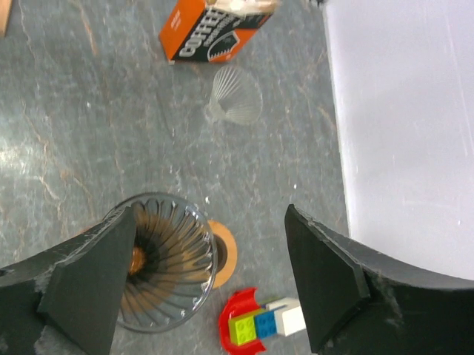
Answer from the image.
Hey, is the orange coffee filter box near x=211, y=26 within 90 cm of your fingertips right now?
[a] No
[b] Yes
[b] Yes
